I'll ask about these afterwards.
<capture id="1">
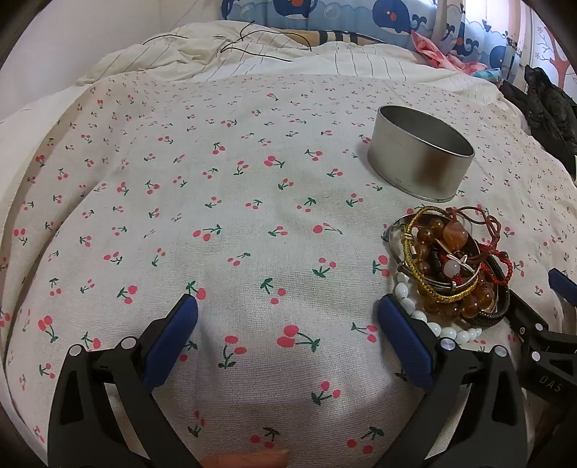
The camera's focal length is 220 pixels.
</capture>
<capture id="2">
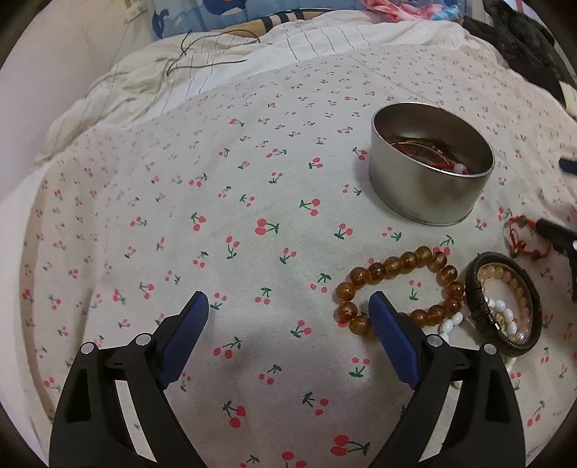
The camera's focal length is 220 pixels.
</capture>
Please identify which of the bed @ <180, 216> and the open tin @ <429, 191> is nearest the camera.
The open tin
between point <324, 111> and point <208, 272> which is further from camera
Point <324, 111>
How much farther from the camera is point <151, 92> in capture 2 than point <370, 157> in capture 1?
12.0 inches
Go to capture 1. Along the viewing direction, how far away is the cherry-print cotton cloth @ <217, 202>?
6.4 inches
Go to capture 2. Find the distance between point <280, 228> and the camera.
6.2 inches
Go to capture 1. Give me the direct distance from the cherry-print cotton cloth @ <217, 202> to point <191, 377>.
4.8 inches
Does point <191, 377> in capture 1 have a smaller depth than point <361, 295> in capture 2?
Yes
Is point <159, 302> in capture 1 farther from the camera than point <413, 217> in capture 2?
No
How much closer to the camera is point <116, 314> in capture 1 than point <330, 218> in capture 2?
2.2 inches
